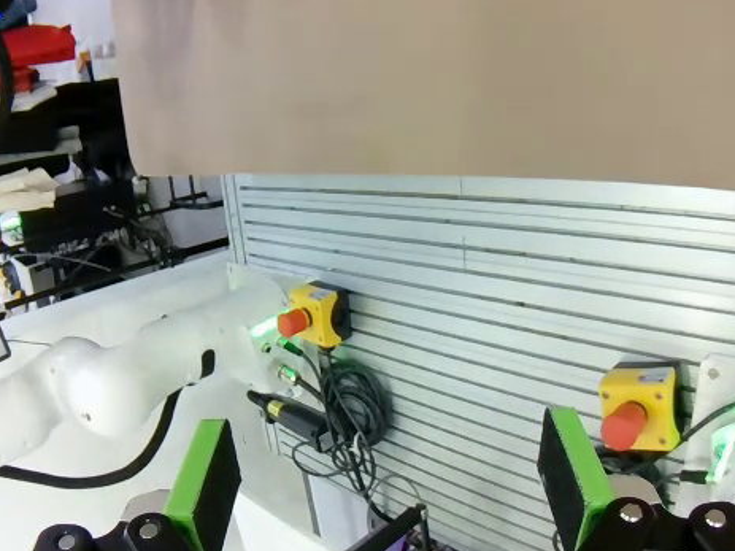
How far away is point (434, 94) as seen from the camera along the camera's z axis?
0.486 meters

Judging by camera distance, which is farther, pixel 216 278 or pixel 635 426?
pixel 216 278

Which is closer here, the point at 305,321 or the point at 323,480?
the point at 305,321

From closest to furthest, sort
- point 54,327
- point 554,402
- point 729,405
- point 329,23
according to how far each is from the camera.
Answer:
1. point 729,405
2. point 329,23
3. point 554,402
4. point 54,327

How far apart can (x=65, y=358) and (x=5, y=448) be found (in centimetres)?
15.6

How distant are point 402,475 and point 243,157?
21.55 inches

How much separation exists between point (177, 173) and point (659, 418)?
2.408ft

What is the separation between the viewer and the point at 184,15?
28.36 inches

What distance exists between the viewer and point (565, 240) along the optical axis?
584 mm

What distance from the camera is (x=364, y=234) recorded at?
2.619ft

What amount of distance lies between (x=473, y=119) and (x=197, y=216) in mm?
2355

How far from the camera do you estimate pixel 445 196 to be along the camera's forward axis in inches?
26.81

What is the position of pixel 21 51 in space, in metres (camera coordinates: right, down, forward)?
(-1.144, -0.728, 1.566)

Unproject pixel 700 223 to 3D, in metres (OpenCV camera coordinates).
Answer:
(0.309, -0.047, 0.474)

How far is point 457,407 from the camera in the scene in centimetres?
76.8

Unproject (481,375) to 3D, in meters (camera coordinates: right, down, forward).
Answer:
(0.145, 0.128, 0.722)

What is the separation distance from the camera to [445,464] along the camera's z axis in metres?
0.819

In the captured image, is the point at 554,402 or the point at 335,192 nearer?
the point at 554,402

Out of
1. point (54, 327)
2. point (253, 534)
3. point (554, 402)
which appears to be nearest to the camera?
point (554, 402)

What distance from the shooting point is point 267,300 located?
0.934 meters

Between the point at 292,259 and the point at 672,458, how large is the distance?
0.634 meters

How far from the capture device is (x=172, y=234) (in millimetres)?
2924

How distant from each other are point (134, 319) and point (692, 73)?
1.083 metres
